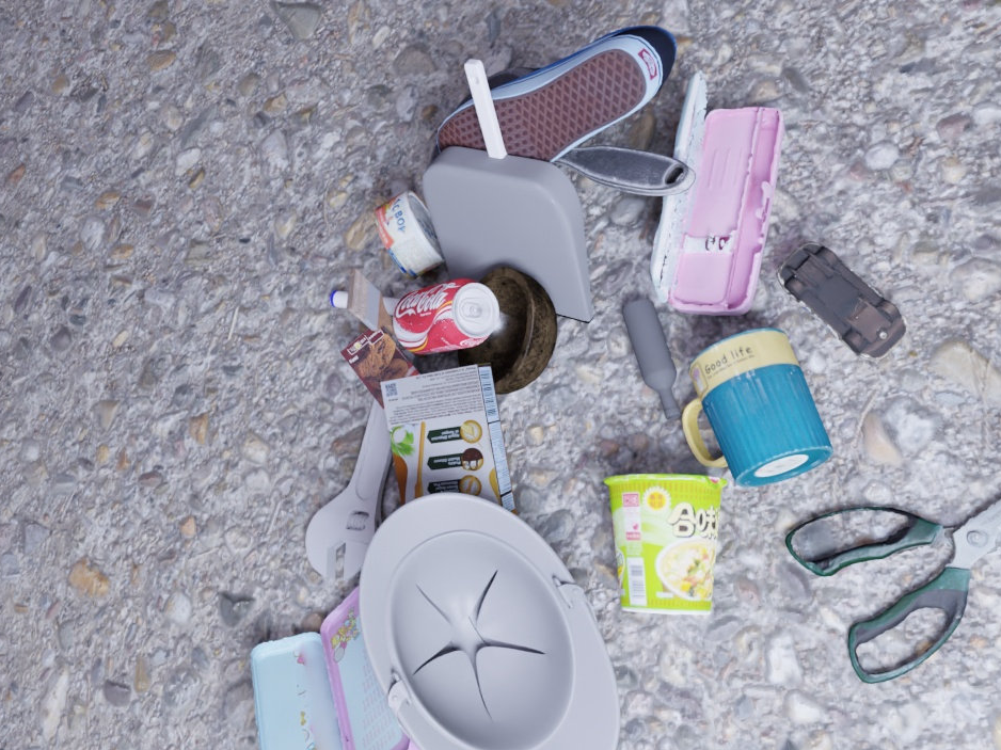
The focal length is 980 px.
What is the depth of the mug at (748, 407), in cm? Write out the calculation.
Edge pixels: (721, 340), (777, 482)
Real span ≈ 12.5 cm
Span in the image = √((777 − 721)² + (482 − 340)²) = 153 px
Depth = focal length × real span ÷ span in the image = 980 × 12.5 ÷ 153 = 80.1 cm
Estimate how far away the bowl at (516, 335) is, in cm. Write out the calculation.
Edge pixels: (532, 277), (496, 393)
Real span ≈ 11.6 cm
Span in the image = √((532 − 496)² + (393 − 277)²) = 121 px
Depth = focal length × real span ÷ span in the image = 980 × 11.6 ÷ 121 = 94.0 cm
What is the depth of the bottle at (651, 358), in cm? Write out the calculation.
Edge pixels: (634, 297), (674, 419)
Real span ≈ 11.5 cm
Span in the image = √((674 − 634)² + (419 − 297)²) = 128 px
Depth = focal length × real span ÷ span in the image = 980 × 11.5 ÷ 128 = 88.0 cm
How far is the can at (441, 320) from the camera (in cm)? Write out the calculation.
Edge pixels: (393, 331), (499, 305)
Real span ≈ 10.4 cm
Span in the image = √((499 − 393)² + (331 − 305)²) = 109 px
Depth = focal length × real span ÷ span in the image = 980 × 10.4 ÷ 109 = 93.5 cm
